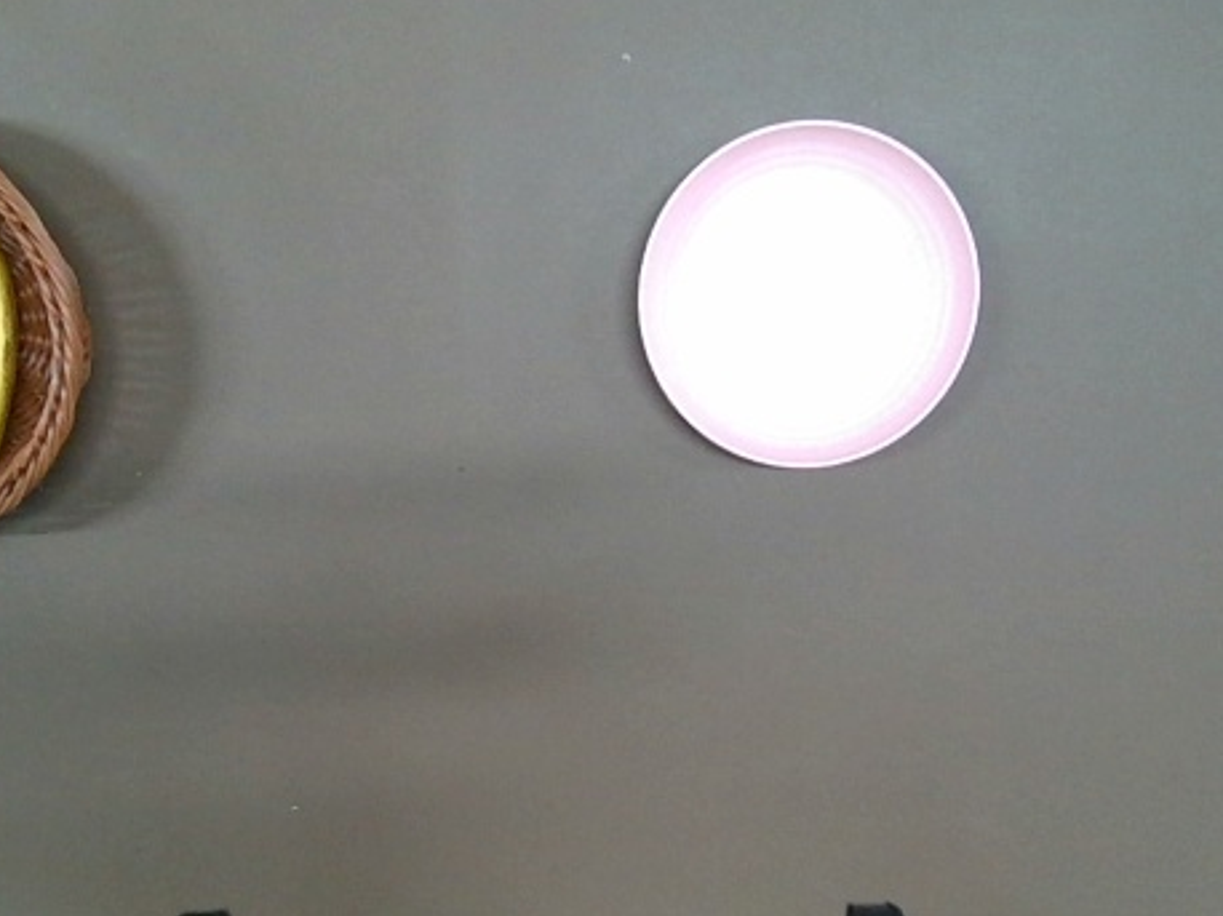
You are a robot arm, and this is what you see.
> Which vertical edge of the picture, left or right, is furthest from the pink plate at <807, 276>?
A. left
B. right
A
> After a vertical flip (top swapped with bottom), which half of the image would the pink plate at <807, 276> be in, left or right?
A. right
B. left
A
